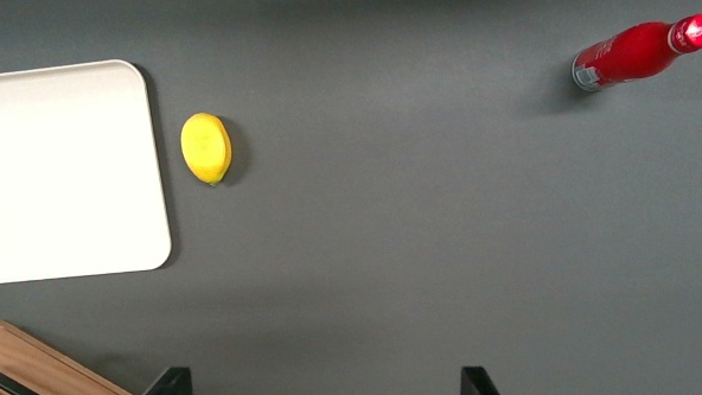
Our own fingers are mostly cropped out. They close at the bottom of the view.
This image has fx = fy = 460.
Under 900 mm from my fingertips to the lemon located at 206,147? Yes
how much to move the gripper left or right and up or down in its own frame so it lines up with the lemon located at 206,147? Left by 164 mm, then up by 87 mm
